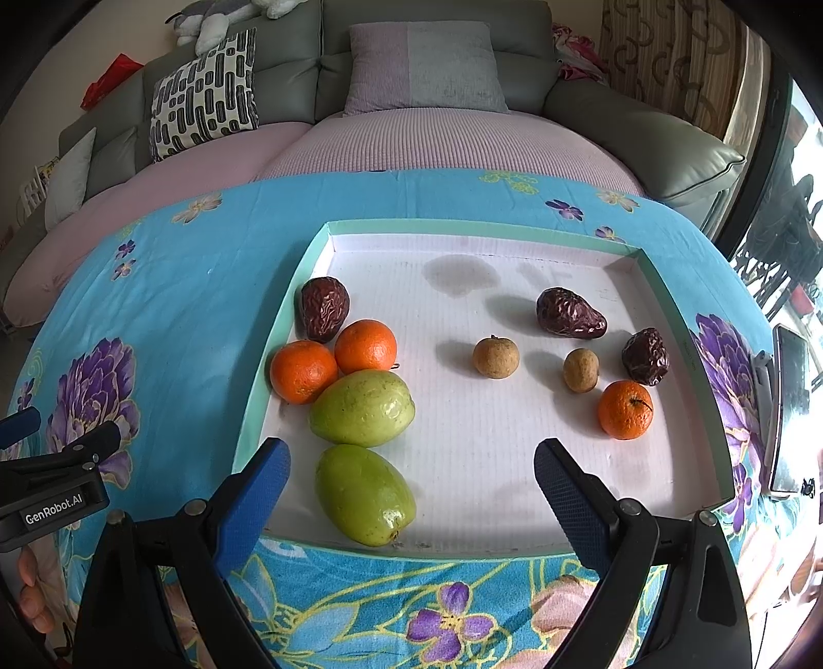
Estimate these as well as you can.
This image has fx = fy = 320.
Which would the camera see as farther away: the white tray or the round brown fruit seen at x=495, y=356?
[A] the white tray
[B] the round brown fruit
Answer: [A] the white tray
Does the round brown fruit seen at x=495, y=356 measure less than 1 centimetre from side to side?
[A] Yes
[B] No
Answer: [B] No
